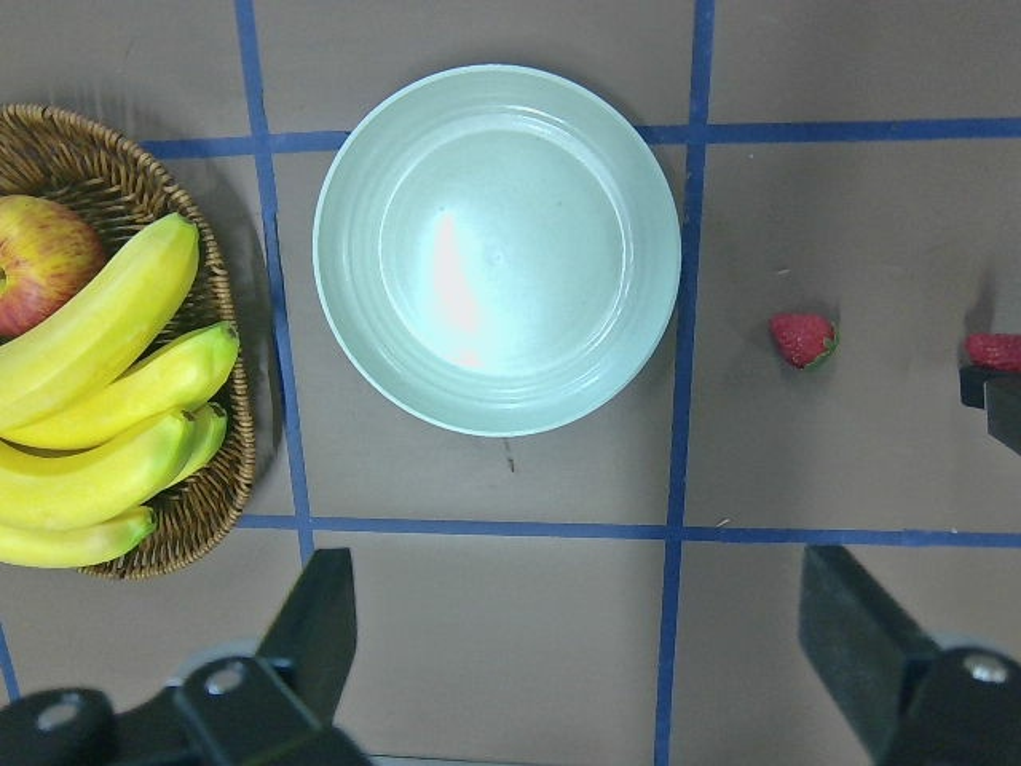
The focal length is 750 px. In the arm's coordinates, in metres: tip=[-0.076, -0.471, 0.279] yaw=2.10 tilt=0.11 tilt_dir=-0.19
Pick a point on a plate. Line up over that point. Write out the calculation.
Plate: at (498, 232)
Going straight down, the gripper lands at: (588, 311)
Offset right in the image ≈ -0.049 m
Offset up in the image ≈ 0.045 m
Image right, in the arm's axes = (cos(yaw), sin(yaw)) = (cos(2.10), sin(2.10)) = (-0.505, 0.863)
Image up, in the arm's axes = (-sin(yaw), cos(yaw)) = (-0.863, -0.505)
Move = offset right × image right + offset up × image up = -0.049 × (-0.505, 0.863) + 0.045 × (-0.863, -0.505) = (-0.014, -0.065) m
New position = tip + move = (-0.076, -0.471) + (-0.014, -0.065) = (-0.090, -0.536) m
Length of the move = √((-0.014)² + (-0.065)²) = 0.066 m
Lined up already (within 0.02 m)? 0.066 ≥ 0.02, so no
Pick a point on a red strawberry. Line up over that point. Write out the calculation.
Red strawberry: at (806, 335)
Going straight down, the gripper lands at: (588, 311)
Offset right in the image ≈ 0.116 m
Offset up in the image ≈ -0.010 m
Image right, in the arm's axes = (cos(yaw), sin(yaw)) = (cos(2.10), sin(2.10)) = (-0.505, 0.863)
Image up, in the arm's axes = (-sin(yaw), cos(yaw)) = (-0.863, -0.505)
Move = offset right × image right + offset up × image up = 0.116 × (-0.505, 0.863) + (-0.010) × (-0.863, -0.505) = (-0.050, 0.105) m
New position = tip + move = (-0.076, -0.471) + (-0.050, 0.105) = (-0.126, -0.366) m
Length of the move = √((-0.050)² + 0.105²) = 0.116 m
Lined up already (within 0.02 m)? 0.116 ≥ 0.02, so no
